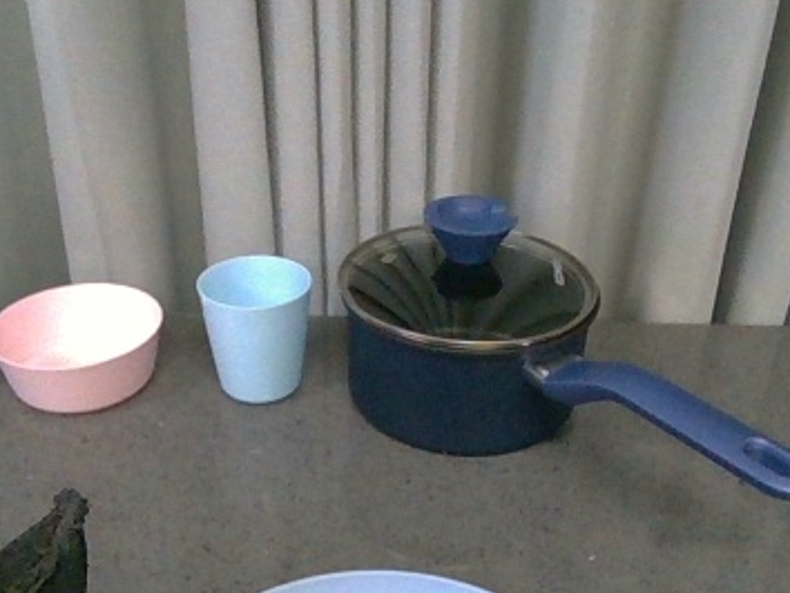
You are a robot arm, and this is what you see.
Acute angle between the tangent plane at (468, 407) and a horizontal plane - 84 degrees
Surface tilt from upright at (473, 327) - 89 degrees
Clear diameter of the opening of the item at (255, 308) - 71 millimeters
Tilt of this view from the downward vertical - 63 degrees
